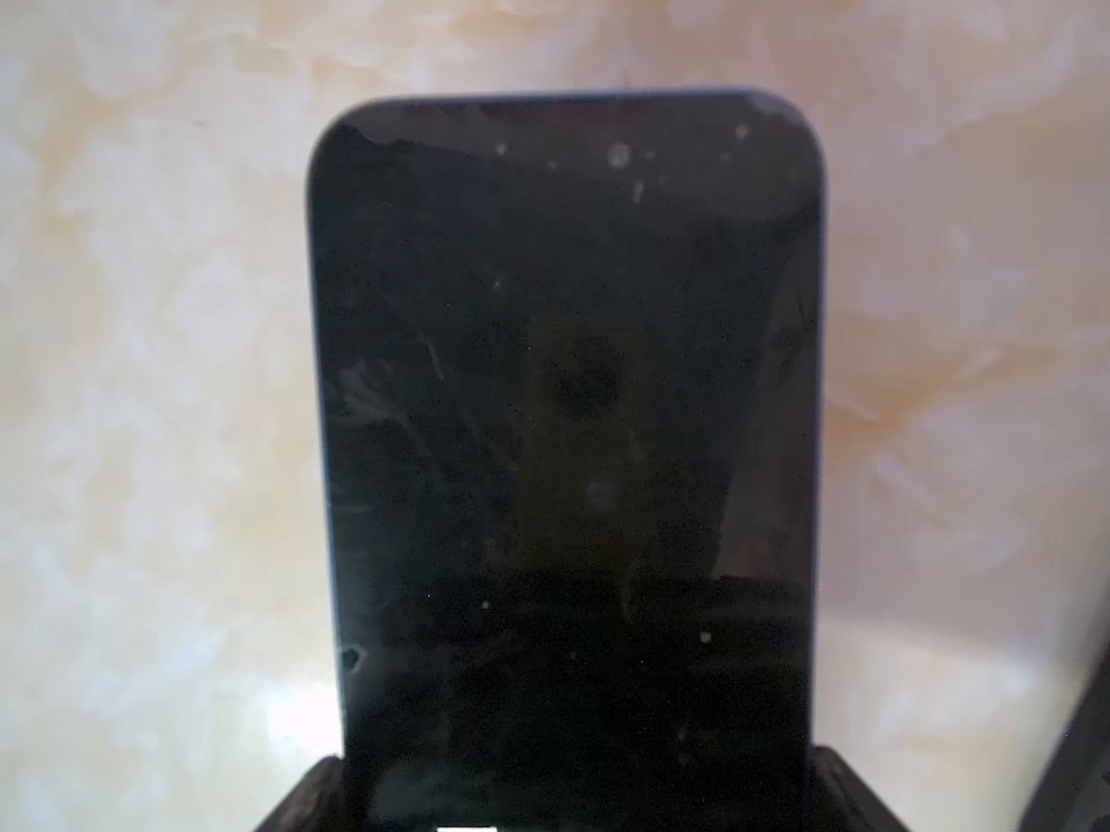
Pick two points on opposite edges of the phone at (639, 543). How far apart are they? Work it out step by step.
True size ≈ 6.9 cm
Edge pixels: (331, 546), (814, 542)
Size in the image = sqrt((814 - 331)^2 + (546 - 542)^2) = 483 px
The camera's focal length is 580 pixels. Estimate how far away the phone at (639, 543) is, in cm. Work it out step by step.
Depth = focal length * true size / size in the image = 580 * 6.9 / 483 = 8.3 cm
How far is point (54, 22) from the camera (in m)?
0.145
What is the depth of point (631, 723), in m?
0.085
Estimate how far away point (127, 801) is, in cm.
16.5
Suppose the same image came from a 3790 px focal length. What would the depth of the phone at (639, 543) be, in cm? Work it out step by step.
Depth = focal length * true size / size in the image = 3790 * 6.9 / 483 = 54.1 cm
